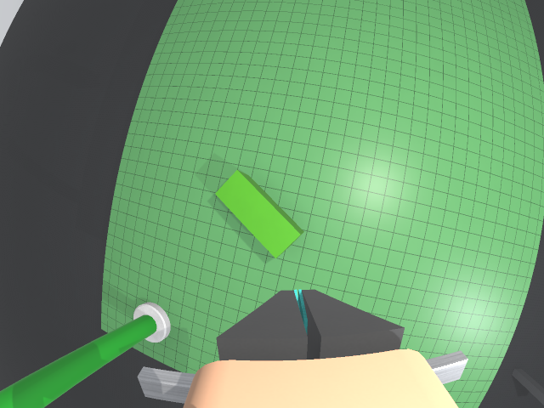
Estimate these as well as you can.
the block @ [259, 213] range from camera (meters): 0.42
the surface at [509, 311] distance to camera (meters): 0.38
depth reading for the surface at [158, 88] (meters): 0.55
